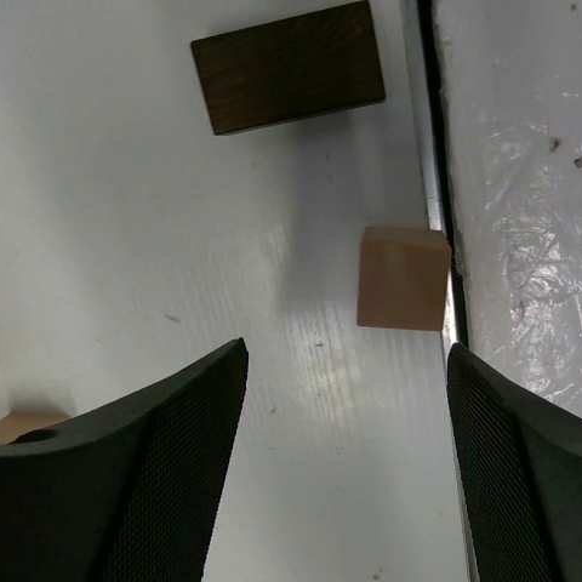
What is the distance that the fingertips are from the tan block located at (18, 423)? 16.7 centimetres
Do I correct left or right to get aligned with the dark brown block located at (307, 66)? left
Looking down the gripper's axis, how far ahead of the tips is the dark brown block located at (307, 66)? 7.2 centimetres
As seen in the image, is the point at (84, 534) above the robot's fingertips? no
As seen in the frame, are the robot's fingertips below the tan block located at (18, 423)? no
